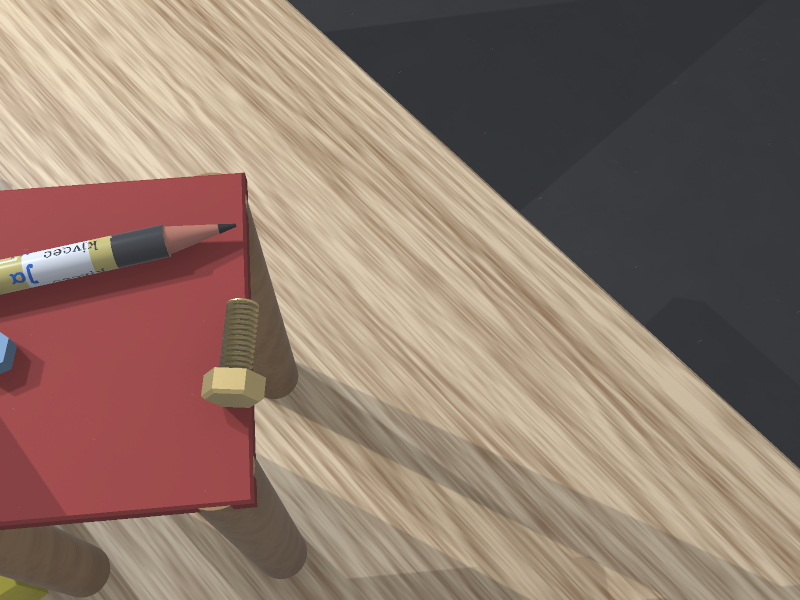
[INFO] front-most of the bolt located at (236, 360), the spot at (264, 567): the bolt located at (236, 360)
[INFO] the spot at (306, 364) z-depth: 463mm
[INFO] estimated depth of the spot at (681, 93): 1331mm
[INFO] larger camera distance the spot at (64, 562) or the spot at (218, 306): the spot at (64, 562)
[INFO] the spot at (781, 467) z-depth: 445mm
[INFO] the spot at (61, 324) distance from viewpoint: 278mm
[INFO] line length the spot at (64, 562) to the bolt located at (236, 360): 162mm
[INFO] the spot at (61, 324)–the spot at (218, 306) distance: 47mm
